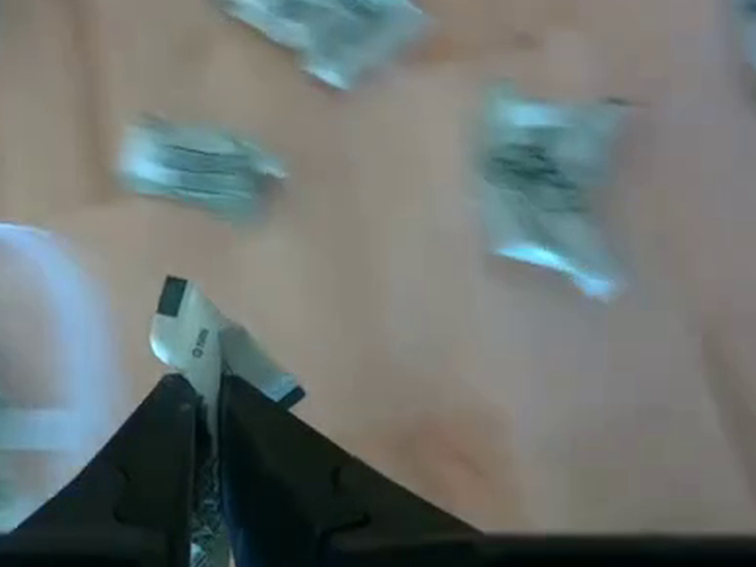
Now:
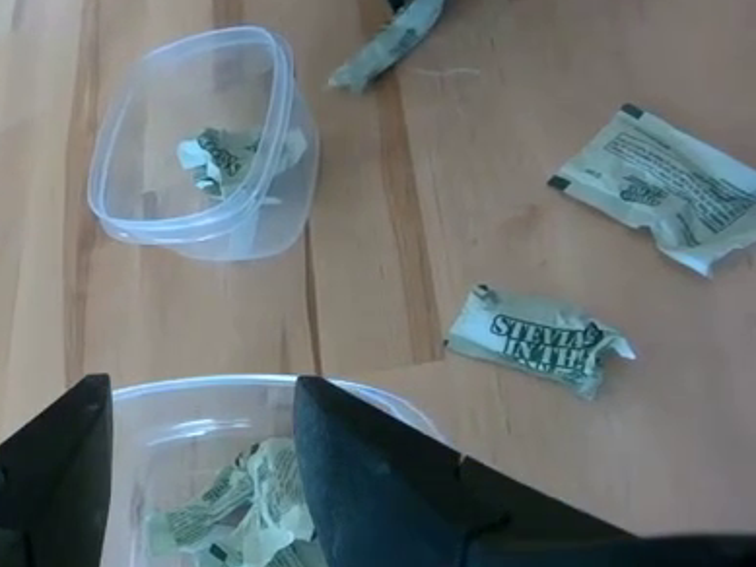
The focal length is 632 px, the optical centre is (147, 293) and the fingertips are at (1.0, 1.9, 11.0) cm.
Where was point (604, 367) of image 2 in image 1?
[259, 189]
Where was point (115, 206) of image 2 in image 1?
out of view
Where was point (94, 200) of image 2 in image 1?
out of view
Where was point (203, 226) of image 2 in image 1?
out of view
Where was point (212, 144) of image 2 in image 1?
out of view
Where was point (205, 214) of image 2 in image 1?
out of view
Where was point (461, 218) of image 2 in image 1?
[133, 45]
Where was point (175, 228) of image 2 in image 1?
out of view
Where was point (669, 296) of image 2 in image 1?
[311, 111]
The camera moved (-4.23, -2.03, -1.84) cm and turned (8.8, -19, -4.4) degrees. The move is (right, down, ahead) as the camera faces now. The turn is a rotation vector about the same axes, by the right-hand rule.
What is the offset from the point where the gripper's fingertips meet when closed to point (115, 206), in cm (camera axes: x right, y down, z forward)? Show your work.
Match in image 1: out of view, so can't triangulate
Depth by eye ≈ 26.3 cm
Right of the camera = (x - centre x) · depth / focal length = (115 - 147) · 26.3 / 632 = -1.3 cm
Down from the camera = (y - centre y) · depth / focal length = (206 - 293) · 26.3 / 632 = -3.6 cm
From the fingertips = (right, down, depth) - fingertips = (-1.3, -3.6, 26.3) - (1.0, 1.9, 11.0) = (-2.3, -5.5, 15.3) cm
If I closed now, would that point be between the fingertips? no
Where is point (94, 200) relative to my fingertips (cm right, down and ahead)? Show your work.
Match in image 1: out of view, so can't triangulate
Depth by eye ≈ 25.8 cm
Right of the camera = (x - centre x) · depth / focal length = (94 - 147) · 25.8 / 632 = -2.2 cm
Down from the camera = (y - centre y) · depth / focal length = (200 - 293) · 25.8 / 632 = -3.8 cm
From the fingertips = (right, down, depth) - fingertips = (-2.2, -3.8, 25.8) - (1.0, 1.9, 11.0) = (-3.2, -5.7, 14.8) cm
If I closed now, would that point be between the fingertips? no
